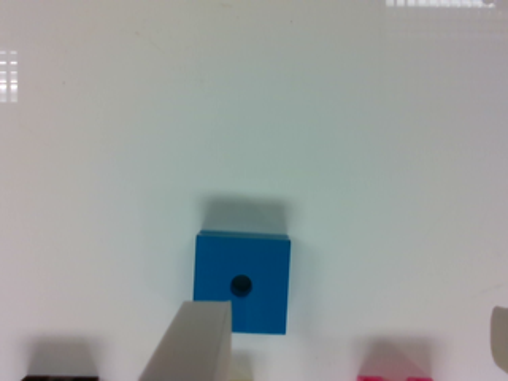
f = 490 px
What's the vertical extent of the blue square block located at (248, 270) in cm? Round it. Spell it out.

three centimetres

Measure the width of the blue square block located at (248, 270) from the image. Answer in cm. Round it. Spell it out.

seven centimetres

